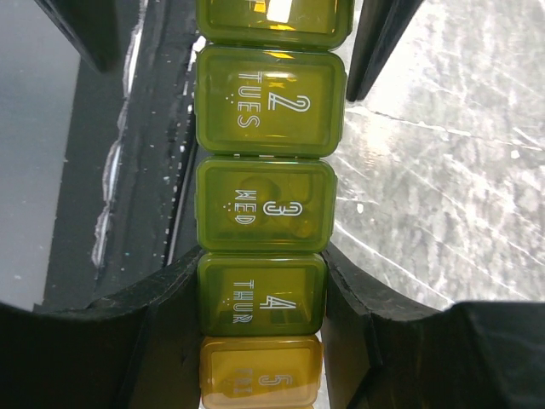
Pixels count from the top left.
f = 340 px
[INFO] the spot at pixel <490, 185> z-depth: 11.6 inches
[INFO] the spot at pixel <183, 183> depth (from camera): 12.7 inches
[INFO] the spot at pixel <240, 74> camera depth: 3.5 inches
[INFO] distance the spot at pixel <133, 181> to the spot at pixel <171, 384>: 10.6 inches
[INFO] depth to the spot at pixel <171, 384>: 3.3 inches
[INFO] the spot at pixel <431, 249> depth value: 11.8 inches
